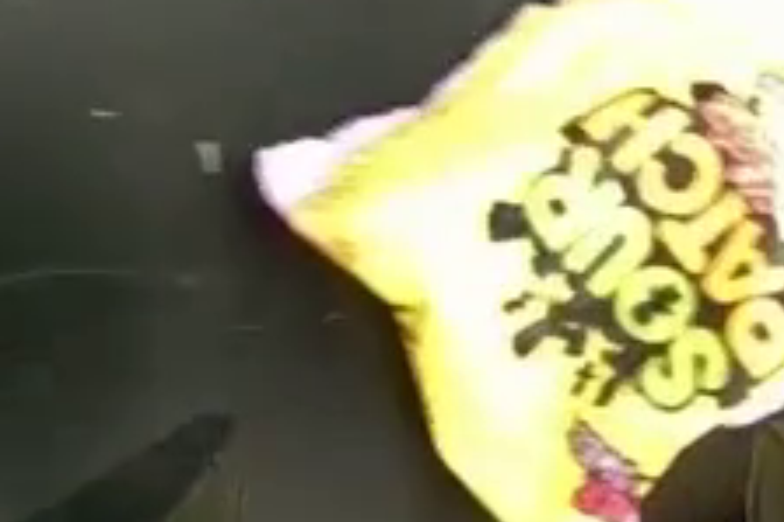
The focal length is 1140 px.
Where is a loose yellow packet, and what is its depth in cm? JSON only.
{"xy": [649, 271], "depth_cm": 12.4}
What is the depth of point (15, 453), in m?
0.12
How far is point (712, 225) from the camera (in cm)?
12.3
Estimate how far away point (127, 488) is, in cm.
8.6
